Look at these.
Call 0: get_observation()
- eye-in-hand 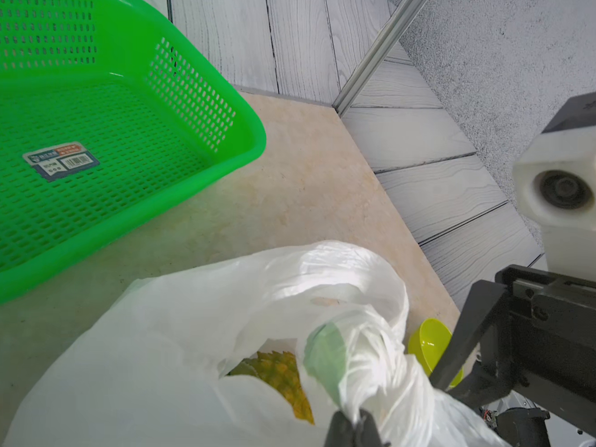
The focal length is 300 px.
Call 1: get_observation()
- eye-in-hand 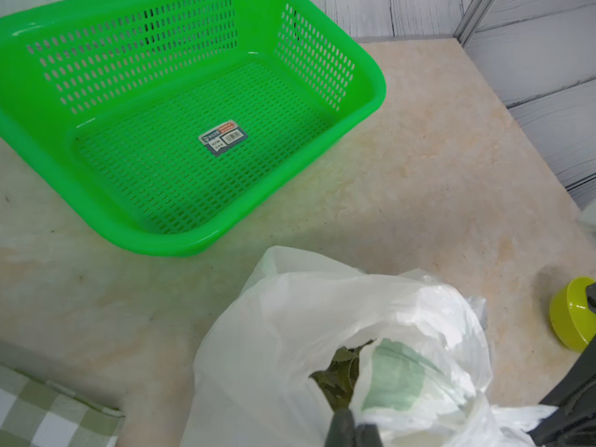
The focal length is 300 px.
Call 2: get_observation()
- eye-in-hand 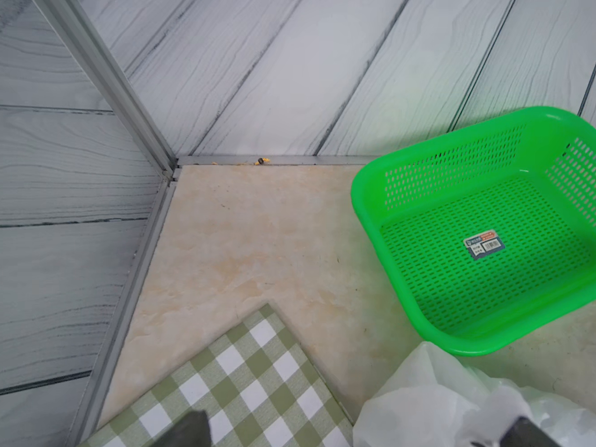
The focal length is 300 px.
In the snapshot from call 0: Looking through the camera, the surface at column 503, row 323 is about 14.5 centimeters away.
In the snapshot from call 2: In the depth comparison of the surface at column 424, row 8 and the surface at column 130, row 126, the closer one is the surface at column 424, row 8.
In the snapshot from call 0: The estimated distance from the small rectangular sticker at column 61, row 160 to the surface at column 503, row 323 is 44.2 centimeters.
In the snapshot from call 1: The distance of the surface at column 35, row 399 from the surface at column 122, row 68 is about 31.9 centimeters.
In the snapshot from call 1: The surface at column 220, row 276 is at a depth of 34.2 centimeters.
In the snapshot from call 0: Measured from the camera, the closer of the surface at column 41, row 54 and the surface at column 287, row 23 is the surface at column 41, row 54.
